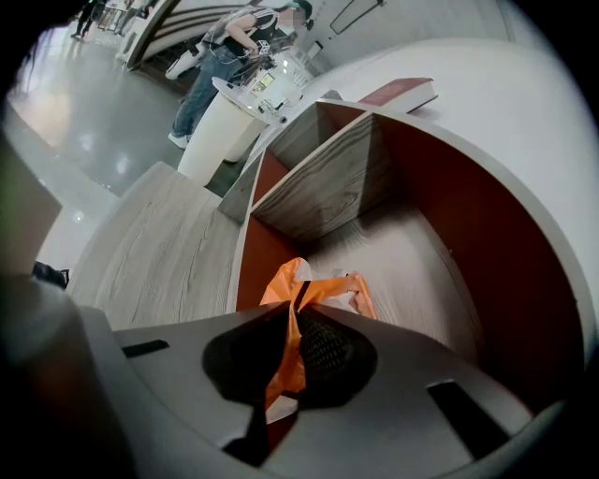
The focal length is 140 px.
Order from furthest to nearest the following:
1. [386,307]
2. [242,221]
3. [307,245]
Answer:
[242,221], [307,245], [386,307]

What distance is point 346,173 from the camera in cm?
17.1

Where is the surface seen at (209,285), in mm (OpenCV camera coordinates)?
(-286, 167, 404)

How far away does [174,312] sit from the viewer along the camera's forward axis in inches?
11.20

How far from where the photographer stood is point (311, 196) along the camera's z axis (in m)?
0.20

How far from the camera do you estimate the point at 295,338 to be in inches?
3.91

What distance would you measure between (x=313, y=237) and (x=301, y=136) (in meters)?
0.33

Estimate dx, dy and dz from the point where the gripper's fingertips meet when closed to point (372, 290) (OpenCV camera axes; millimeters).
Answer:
(109, 21, 61)

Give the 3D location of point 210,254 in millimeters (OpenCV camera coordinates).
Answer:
(-311, 69, 459)

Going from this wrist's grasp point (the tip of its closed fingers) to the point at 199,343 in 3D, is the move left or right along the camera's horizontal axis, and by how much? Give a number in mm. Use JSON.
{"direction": "left", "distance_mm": 31}

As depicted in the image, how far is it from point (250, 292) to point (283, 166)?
0.40 m

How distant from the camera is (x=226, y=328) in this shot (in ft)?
0.18

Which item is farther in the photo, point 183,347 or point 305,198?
point 305,198

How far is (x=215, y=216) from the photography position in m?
0.55

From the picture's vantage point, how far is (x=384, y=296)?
6.08 inches

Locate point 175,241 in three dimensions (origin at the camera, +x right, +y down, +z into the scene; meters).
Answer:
(-0.392, 0.023, 0.374)

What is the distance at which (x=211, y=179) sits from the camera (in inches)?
42.38

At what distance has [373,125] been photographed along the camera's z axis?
0.398 ft

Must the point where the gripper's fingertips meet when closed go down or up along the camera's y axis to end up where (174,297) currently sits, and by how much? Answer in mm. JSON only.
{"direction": "down", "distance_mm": 123}

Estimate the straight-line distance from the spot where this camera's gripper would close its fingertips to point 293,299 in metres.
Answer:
0.005

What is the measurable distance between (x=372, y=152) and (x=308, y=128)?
0.32 m

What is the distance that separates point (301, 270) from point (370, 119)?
7.01 inches

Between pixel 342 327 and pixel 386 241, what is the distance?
164 millimetres

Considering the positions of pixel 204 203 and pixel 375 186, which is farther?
pixel 204 203

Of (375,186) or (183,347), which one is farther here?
(375,186)

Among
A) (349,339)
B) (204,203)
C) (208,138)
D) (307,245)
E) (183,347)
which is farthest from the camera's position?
(208,138)

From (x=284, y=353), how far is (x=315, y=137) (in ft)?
1.65
